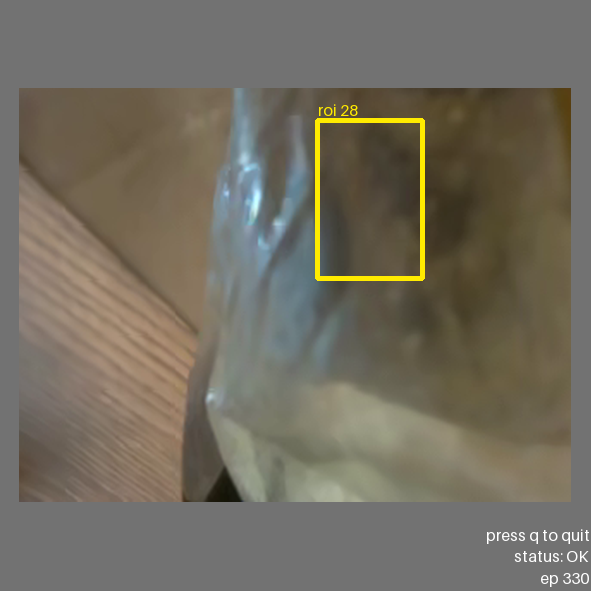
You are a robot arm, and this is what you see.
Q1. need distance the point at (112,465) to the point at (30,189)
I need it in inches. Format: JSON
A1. {"answer_in": 6.2}

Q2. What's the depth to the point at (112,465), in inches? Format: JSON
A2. {"answer_in": 12.1}

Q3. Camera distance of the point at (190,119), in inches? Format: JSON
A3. {"answer_in": 10.1}

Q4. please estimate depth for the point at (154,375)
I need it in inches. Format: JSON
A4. {"answer_in": 13.4}

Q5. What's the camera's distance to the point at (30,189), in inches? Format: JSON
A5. {"answer_in": 11.9}

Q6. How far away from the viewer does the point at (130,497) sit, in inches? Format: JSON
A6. {"answer_in": 12.3}

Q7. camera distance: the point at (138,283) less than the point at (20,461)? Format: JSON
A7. {"answer": false}

